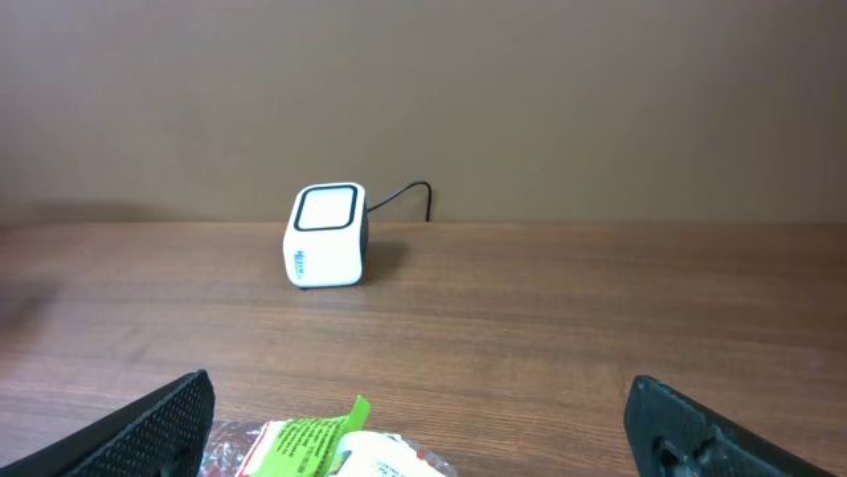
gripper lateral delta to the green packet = 7.7 centimetres left
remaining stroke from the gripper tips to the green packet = 11.0 centimetres
